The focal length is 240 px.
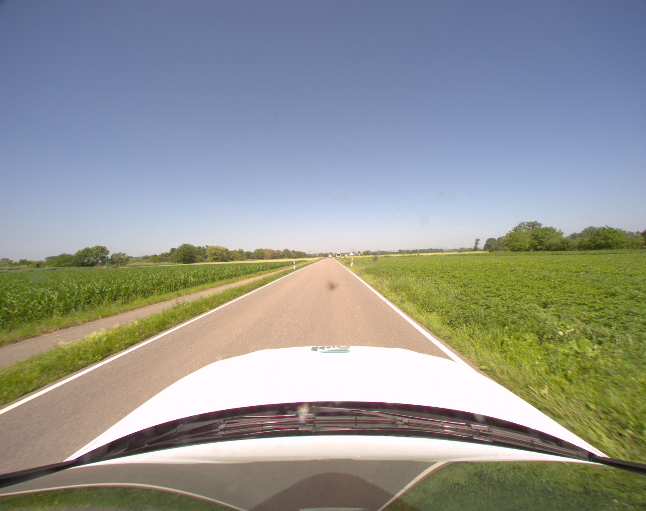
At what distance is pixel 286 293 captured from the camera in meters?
10.2

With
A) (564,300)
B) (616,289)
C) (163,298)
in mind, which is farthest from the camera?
(163,298)

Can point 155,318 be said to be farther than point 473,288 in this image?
No

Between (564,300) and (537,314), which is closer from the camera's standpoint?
(537,314)

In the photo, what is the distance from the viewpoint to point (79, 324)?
7520 mm

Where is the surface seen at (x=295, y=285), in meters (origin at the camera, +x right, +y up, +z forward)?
(-1.69, -1.64, 12.93)

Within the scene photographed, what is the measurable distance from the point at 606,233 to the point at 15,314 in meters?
124

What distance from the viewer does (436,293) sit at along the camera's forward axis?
25.6 feet

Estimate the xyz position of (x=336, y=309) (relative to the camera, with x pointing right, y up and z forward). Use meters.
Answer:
(0.24, -1.54, 6.77)

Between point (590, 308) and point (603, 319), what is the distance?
594 millimetres

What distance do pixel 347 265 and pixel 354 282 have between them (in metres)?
18.6

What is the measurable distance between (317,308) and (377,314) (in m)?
1.70

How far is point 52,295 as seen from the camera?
350 inches

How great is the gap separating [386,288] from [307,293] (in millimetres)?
3142

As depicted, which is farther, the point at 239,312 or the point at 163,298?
the point at 163,298

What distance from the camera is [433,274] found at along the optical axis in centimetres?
1582

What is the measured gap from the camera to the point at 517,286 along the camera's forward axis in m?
8.86

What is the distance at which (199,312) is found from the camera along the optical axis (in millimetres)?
7315

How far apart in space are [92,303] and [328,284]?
9606 millimetres

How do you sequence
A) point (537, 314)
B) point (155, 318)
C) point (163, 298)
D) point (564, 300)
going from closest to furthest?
point (537, 314), point (155, 318), point (564, 300), point (163, 298)

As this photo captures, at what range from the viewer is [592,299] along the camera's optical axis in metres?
6.49

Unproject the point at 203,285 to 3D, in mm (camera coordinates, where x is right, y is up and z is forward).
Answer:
(-8294, -2045, 16198)

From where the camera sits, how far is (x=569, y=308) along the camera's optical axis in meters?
5.86
